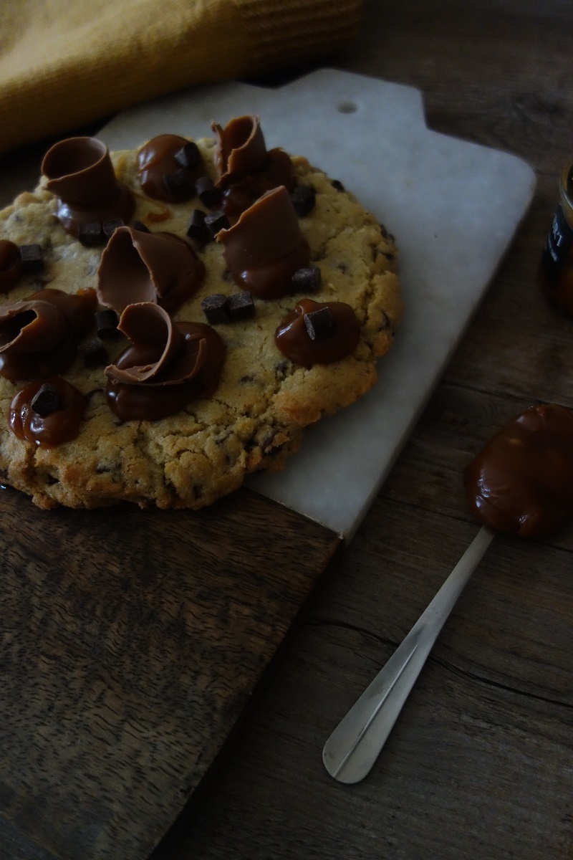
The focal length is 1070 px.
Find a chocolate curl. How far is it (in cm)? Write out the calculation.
Location: (143, 267)
Edges: (98, 279), (194, 254)
Size in the image = sqrt((194 - 98)^2 + (279 - 254)^2) = 99 px
Real size: about 3.8 cm
Distance from the camera = focal length * real size / size in the image = 1070 * 3.8 / 99 = 41.1 cm
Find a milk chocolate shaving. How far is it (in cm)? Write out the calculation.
Location: (162, 365)
Edges: (111, 408), (209, 326)
Size in the image = sqrt((209 - 111)^2 + (408 - 326)^2) = 128 px
Real size: about 4.6 cm
Distance from the camera = focal length * real size / size in the image = 1070 * 4.6 / 128 = 38.5 cm
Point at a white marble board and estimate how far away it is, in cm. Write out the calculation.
Location: (425, 223)
Edges: (345, 72), (352, 533)
Size in the image = sqrt((352 - 345)^2 + (533 - 72)^2) = 461 px
Real size: about 20.1 cm
Distance from the camera = focal length * real size / size in the image = 1070 * 20.1 / 461 = 46.7 cm
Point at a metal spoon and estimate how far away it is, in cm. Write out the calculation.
Location: (397, 678)
Edges: (335, 778), (487, 528)
Size in the image = sqrt((487 - 335)^2 + (778 - 528)^2) = 293 px
Real size: about 9.9 cm
Distance from the camera = focal length * real size / size in the image = 1070 * 9.9 / 293 = 36.2 cm
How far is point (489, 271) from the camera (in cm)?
44.7
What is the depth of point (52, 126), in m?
0.52
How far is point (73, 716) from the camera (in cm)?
35.5
